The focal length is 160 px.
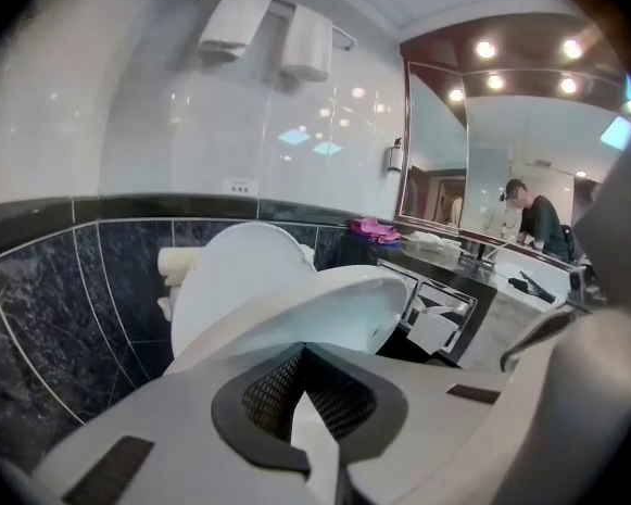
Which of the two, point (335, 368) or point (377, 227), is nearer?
point (335, 368)

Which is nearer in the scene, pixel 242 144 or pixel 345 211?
pixel 242 144

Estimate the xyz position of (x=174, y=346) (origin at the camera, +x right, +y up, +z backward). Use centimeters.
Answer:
(-25.2, -17.0, -20.8)

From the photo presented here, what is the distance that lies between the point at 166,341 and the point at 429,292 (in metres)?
0.84

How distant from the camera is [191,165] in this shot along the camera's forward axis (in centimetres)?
33.1

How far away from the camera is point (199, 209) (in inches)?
14.60

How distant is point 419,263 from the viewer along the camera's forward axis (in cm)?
41.9

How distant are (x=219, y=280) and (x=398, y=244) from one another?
2.070 ft

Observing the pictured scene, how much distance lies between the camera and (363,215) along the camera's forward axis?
0.71 meters

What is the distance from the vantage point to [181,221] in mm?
353

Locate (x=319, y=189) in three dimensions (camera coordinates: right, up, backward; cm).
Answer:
(1.7, 22.1, -55.7)

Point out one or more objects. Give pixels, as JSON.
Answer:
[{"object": "seat", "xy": [332, 306]}]

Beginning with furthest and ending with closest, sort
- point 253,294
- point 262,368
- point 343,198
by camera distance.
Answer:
point 343,198, point 253,294, point 262,368

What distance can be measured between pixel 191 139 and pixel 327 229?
51.9 cm

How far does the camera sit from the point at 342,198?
621 millimetres

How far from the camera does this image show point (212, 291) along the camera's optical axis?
258mm

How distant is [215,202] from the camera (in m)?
0.39

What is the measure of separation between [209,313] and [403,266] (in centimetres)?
50.6
